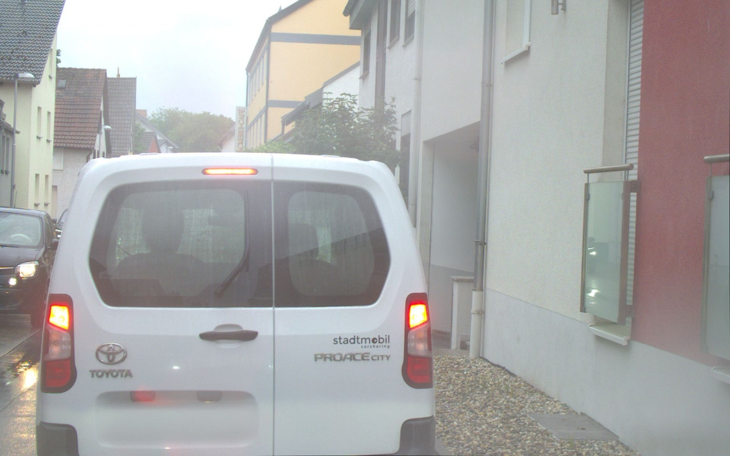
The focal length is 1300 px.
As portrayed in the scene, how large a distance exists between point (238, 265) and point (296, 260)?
10.1 inches

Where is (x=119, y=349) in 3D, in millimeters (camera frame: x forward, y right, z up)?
(5427, -1010, -521)

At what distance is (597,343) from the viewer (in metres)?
9.62

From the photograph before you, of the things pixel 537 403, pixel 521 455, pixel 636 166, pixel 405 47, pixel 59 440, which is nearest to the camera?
pixel 59 440

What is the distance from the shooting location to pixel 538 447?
8.74 m

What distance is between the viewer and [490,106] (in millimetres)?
14823

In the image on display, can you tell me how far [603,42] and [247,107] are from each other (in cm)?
6413

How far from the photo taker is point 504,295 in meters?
13.3

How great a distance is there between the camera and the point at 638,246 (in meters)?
8.67

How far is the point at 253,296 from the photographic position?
5473mm

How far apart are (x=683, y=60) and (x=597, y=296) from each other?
2.14m

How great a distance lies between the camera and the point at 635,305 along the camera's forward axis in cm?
924

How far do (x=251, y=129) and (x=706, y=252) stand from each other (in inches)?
2628

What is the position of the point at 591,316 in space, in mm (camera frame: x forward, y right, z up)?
(9883, 1735, -700)

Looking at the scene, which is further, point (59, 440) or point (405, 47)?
point (405, 47)

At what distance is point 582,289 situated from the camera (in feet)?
33.3

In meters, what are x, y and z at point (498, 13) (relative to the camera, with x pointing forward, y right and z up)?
(13.79, 1.43, 2.21)

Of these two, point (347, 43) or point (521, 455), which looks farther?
point (347, 43)

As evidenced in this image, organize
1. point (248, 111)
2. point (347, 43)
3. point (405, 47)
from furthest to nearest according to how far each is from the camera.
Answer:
point (248, 111)
point (347, 43)
point (405, 47)

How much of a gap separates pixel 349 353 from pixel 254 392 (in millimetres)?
430

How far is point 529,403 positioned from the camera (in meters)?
10.7

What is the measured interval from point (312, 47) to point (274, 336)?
4941 centimetres

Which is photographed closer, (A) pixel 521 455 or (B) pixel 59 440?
(B) pixel 59 440
